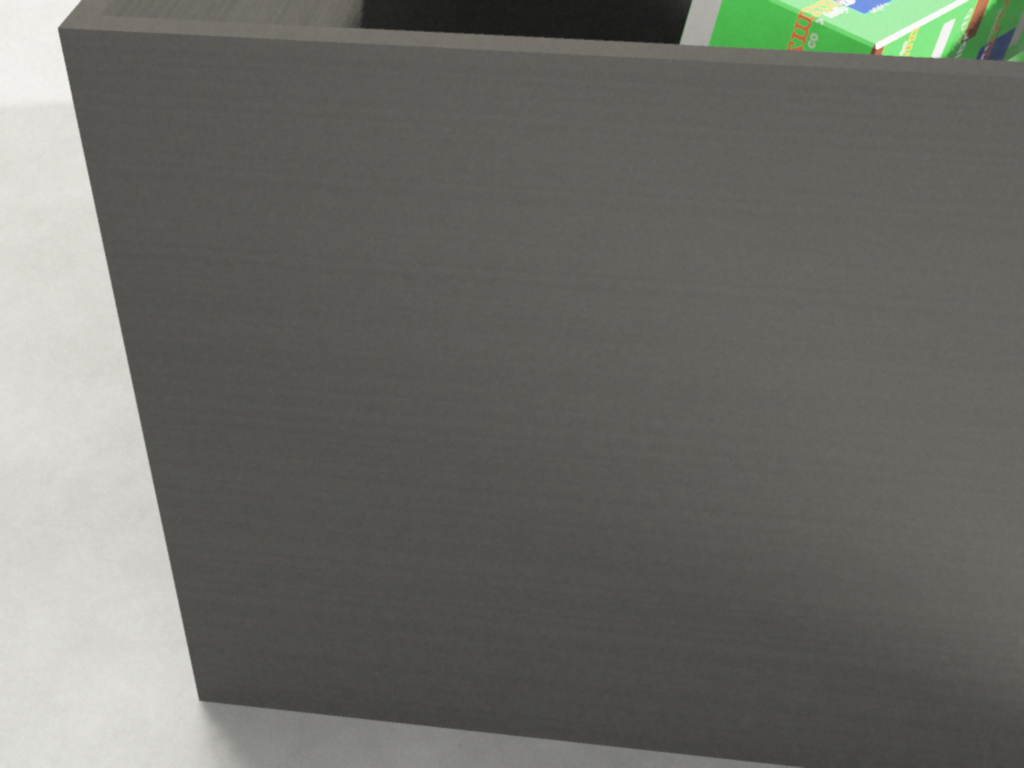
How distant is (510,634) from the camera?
17.73 inches

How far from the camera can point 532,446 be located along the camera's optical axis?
16.02 inches

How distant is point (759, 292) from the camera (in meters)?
0.368

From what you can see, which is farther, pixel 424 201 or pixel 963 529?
pixel 963 529

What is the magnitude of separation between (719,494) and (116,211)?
162 mm

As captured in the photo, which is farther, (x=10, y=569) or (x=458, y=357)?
(x=10, y=569)

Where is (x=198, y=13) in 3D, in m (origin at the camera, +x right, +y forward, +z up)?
(-0.082, 0.422, 0.096)

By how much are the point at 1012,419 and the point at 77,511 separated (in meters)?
0.323

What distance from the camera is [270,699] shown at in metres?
0.484

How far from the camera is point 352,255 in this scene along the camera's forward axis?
0.380 meters

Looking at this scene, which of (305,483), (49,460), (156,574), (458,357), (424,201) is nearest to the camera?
(424,201)

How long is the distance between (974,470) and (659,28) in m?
0.415

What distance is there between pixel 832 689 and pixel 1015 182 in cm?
16.3

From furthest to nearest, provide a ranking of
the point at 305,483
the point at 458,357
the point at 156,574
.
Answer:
1. the point at 156,574
2. the point at 305,483
3. the point at 458,357

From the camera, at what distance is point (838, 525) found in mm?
407

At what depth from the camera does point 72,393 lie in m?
0.611

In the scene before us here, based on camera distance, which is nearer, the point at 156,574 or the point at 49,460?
the point at 156,574

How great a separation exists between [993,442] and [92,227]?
0.443 m

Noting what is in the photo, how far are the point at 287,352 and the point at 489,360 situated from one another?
2.00 inches

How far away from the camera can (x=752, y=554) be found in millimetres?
418

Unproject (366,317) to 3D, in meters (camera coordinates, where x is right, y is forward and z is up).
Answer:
(-0.035, 0.390, 0.016)

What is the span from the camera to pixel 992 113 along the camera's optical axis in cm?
33.2

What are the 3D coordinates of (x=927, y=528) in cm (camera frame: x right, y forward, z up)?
(10.3, 40.3, -3.6)
